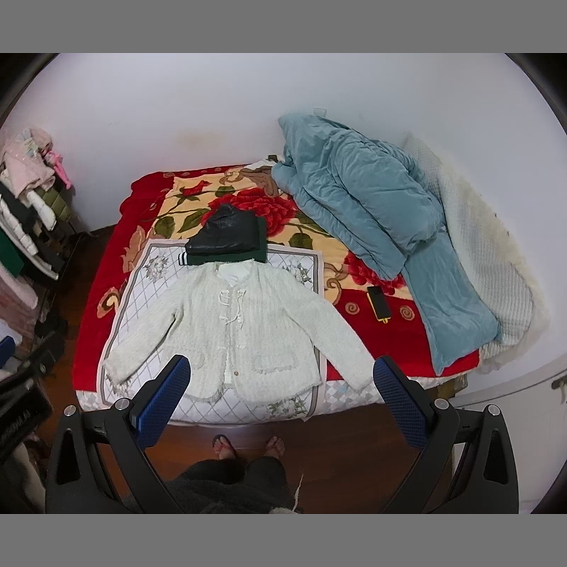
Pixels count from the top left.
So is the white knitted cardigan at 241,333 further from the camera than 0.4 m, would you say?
yes
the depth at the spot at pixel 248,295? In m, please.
0.606 m
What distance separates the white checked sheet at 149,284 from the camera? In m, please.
0.612 m
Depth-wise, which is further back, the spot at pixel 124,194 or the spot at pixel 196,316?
the spot at pixel 124,194
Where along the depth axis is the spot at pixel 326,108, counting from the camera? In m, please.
0.819 m
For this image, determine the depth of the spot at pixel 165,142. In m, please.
0.999 m
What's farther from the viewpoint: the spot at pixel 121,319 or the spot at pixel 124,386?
the spot at pixel 121,319
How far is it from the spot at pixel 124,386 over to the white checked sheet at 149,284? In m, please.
0.336 m
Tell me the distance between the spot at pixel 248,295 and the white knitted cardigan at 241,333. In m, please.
0.114 m
